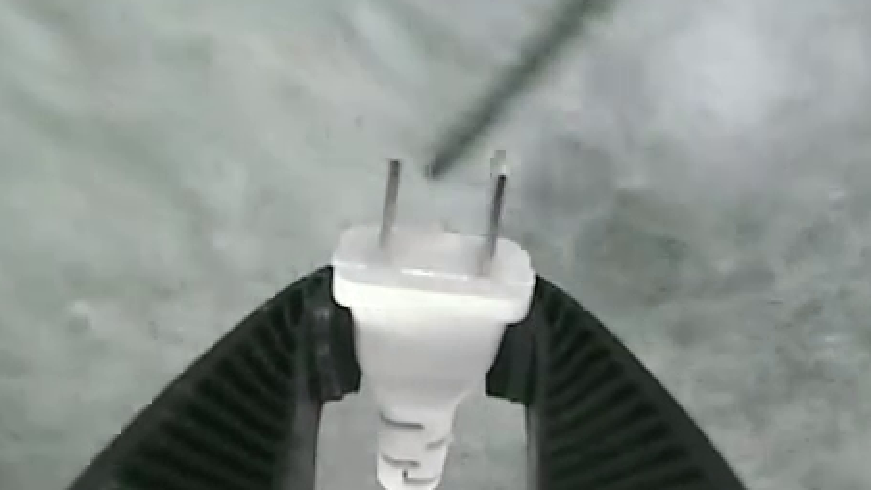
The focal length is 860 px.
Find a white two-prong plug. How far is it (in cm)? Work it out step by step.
Pixel: (431, 275)
Opposite edges: (356, 341), (530, 299)
Span in the image = √((530 - 356)² + (341 - 299)²) = 179 px
True span ≈ 2.4 cm
Depth = focal length · true span / span in the image = 860 · 2.4 / 179 = 11.5 cm
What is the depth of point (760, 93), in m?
0.159
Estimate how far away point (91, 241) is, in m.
0.172
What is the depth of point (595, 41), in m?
0.154
